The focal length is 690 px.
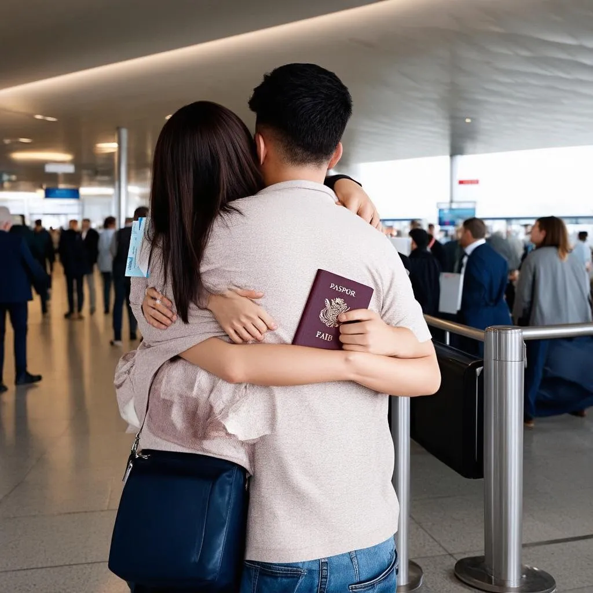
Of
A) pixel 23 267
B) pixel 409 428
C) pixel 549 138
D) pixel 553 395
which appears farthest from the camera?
pixel 549 138

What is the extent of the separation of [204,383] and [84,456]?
3614 millimetres

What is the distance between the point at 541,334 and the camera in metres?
2.64

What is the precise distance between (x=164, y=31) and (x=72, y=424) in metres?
5.92

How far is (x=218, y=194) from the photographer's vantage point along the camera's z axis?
4.16ft

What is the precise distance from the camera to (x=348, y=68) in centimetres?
1034

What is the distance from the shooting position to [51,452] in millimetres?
4652

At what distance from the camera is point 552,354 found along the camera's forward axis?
10.1 ft

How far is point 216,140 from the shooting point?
127 centimetres

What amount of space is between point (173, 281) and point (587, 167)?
43.9 ft

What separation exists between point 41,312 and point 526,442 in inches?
441

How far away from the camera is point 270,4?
8148mm

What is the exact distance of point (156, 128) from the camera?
15914mm

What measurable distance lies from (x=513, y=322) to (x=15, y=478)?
4287mm

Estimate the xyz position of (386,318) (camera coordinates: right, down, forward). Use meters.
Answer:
(0.17, 0.04, 1.33)

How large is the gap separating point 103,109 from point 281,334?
45.9 feet

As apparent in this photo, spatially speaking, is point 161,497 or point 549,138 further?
point 549,138

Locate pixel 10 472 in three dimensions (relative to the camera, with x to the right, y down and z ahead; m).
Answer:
(-1.76, 1.08, 4.23)

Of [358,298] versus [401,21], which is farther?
[401,21]

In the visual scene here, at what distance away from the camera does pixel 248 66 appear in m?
10.7

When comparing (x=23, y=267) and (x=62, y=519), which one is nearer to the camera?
(x=62, y=519)

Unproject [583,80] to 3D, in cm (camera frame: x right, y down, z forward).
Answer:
(433, -326, 1038)

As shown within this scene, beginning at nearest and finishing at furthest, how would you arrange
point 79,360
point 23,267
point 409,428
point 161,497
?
point 161,497
point 409,428
point 23,267
point 79,360
